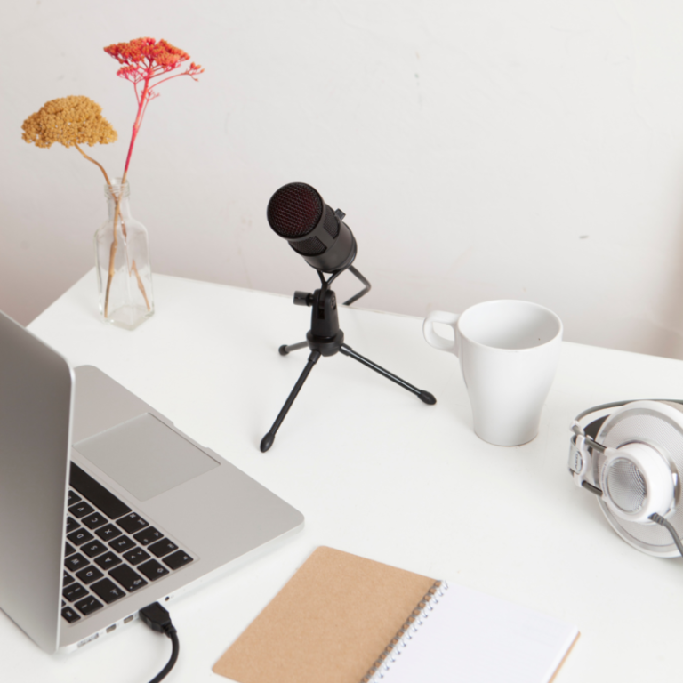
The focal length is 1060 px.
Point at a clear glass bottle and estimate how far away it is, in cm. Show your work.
Position in the image: (124, 263)
Edge pixels: (116, 178), (129, 329)
Size in the image = √((129 - 116)² + (329 - 178)²) = 152 px
Actual size ≈ 15.9 cm
Distance from the camera = focal length · actual size / size in the image = 1060 · 15.9 / 152 = 110.9 cm
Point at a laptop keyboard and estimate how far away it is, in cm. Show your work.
Position in the image: (109, 550)
Edge pixels: (74, 462), (120, 598)
Size in the image = √((120 - 74)² + (598 - 462)²) = 144 px
Actual size ≈ 10.7 cm
Distance from the camera = focal length · actual size / size in the image = 1060 · 10.7 / 144 = 78.8 cm
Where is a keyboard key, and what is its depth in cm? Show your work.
Position in the image: (97, 494)
Edge pixels: (71, 471), (124, 514)
Size in the image = √((124 - 71)² + (514 - 471)²) = 68 px
Actual size ≈ 5.4 cm
Distance from the camera = focal length · actual size / size in the image = 1060 · 5.4 / 68 = 84.2 cm
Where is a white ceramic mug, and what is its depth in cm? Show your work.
Position in the image: (502, 364)
Edge pixels: (488, 301), (522, 442)
Size in the image = √((522 - 488)² + (442 - 301)²) = 145 px
Actual size ≈ 12.3 cm
Distance from the camera = focal length · actual size / size in the image = 1060 · 12.3 / 145 = 89.9 cm
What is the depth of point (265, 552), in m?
0.82
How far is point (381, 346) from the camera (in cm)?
107.8
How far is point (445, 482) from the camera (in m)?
0.89
